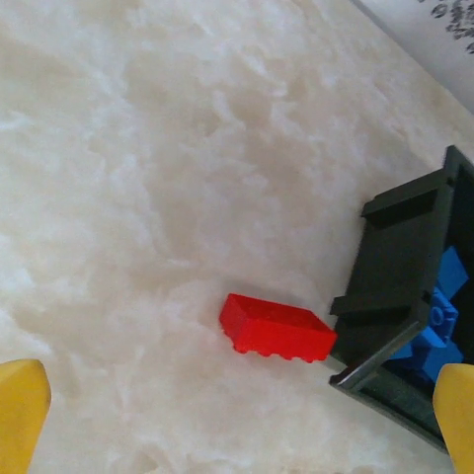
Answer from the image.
(1) If this photo were rotated 90 degrees counterclockwise, would the red lego at [268, 328] be below or above the blue lego brick at [452, 274]?
Solution: below
(2) To avoid crossing, the arm entering from the image's right edge should take which object, the red lego at [268, 328] or the blue lego brick at [452, 274]?
Solution: the blue lego brick
